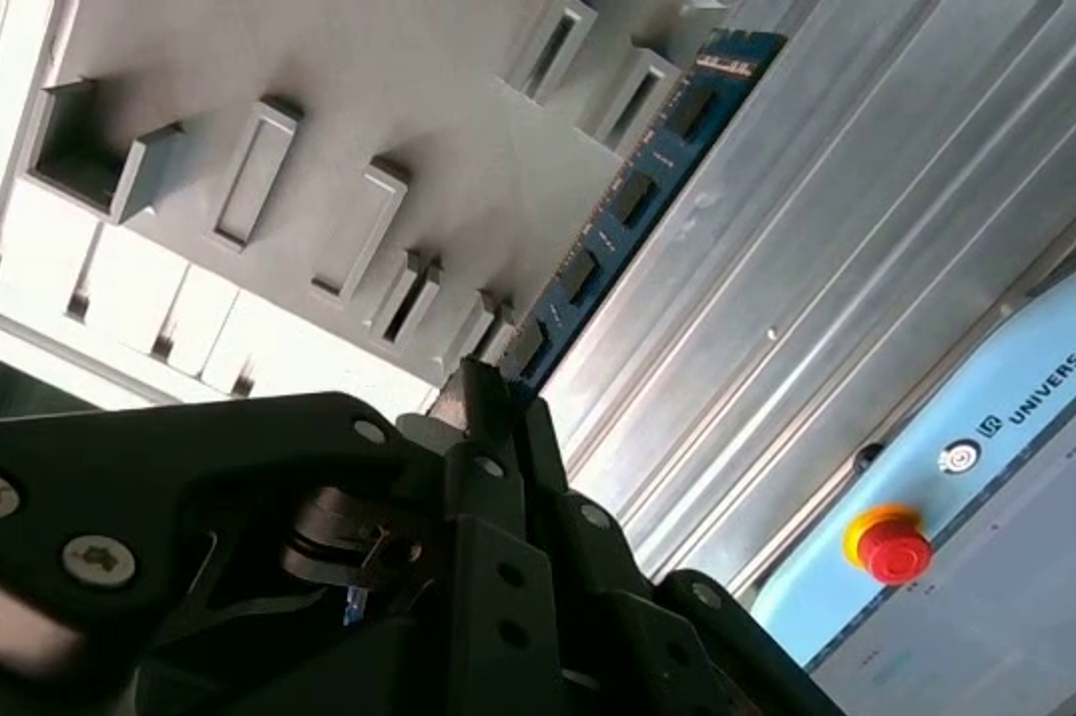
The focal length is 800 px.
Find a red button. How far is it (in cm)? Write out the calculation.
Position in the image: (896, 552)
Edge pixels: (876, 525), (912, 578)
Size in the image = sqrt((912 - 876)^2 + (578 - 525)^2) = 64 px
Real size: about 2.9 cm
Distance from the camera = focal length * real size / size in the image = 800 * 2.9 / 64 = 36.2 cm
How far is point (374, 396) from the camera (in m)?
0.375
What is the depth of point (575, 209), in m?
0.326
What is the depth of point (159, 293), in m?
0.350
